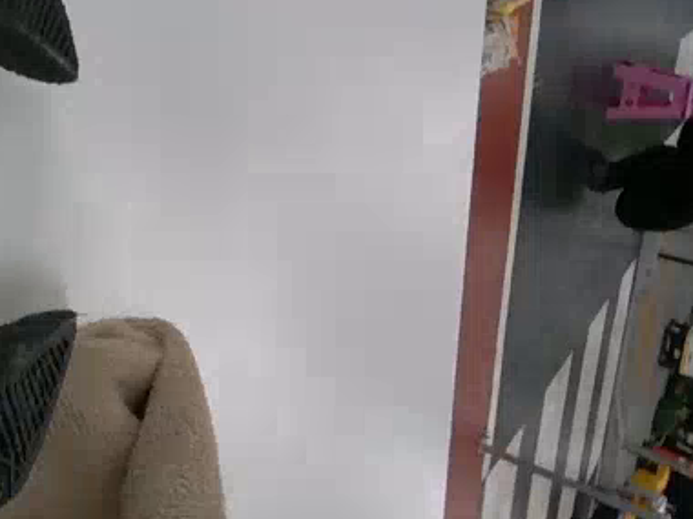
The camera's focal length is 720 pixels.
[INFO] range to point column 531, row 137: 327.3 centimeters
[INFO] estimated depth of point column 237, row 461: 42.0 centimeters
[INFO] more distant of point column 268, row 197 / point column 639, row 372: point column 639, row 372
[INFO] how much farther point column 181, row 212 is than point column 66, row 243: 4.8 centimeters
[INFO] point column 268, row 197 to point column 639, row 372 straight line: 829.7 centimeters
[INFO] point column 538, row 346 depth from viewpoint: 431.9 centimeters
